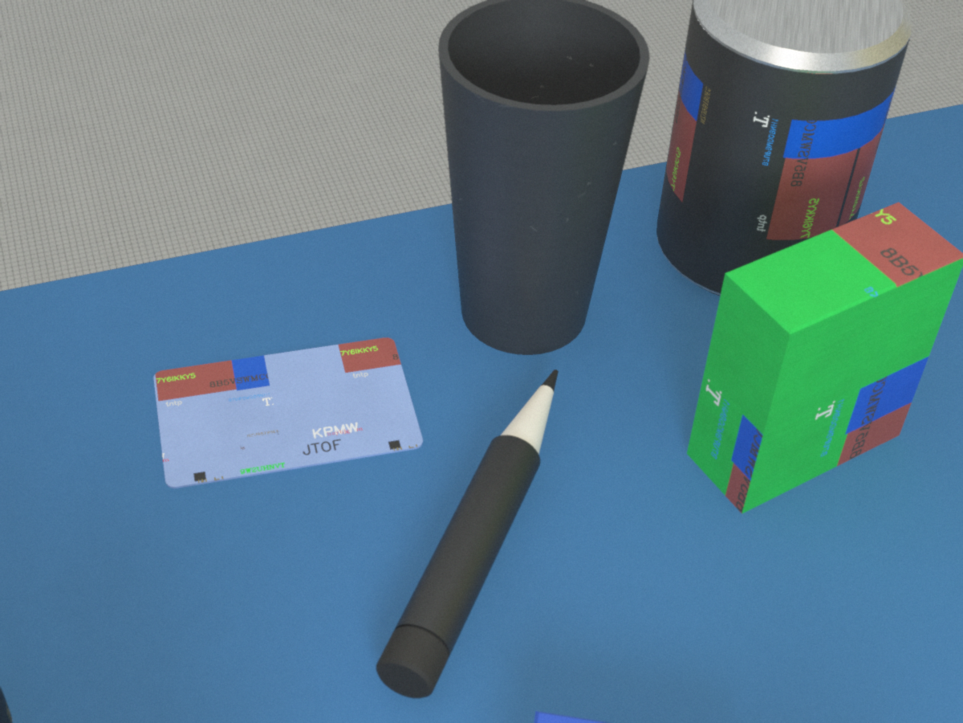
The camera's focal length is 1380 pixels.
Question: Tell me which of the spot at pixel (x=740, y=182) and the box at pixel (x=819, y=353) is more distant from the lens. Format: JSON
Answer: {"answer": "spot at pixel (x=740, y=182)"}

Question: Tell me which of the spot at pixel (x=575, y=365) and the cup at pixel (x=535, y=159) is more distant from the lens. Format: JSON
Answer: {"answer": "spot at pixel (x=575, y=365)"}

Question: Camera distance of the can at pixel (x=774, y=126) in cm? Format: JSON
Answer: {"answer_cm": 46.2}

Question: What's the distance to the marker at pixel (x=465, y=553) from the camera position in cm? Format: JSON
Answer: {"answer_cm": 41.4}

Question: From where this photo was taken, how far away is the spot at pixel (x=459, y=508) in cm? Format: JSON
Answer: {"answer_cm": 43.0}

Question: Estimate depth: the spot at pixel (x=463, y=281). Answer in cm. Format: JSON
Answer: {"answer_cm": 49.1}

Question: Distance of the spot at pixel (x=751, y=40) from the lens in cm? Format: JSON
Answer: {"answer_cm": 45.0}

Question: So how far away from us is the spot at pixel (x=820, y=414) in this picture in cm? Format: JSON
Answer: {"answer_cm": 43.5}

